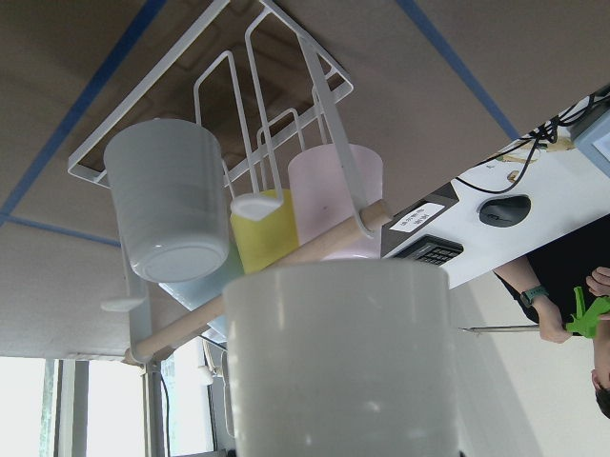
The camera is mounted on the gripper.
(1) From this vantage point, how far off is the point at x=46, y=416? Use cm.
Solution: 198.2 centimeters
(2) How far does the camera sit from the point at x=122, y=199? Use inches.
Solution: 10.2 inches
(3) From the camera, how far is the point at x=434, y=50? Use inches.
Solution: 14.8 inches
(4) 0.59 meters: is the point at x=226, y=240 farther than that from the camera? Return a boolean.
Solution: False
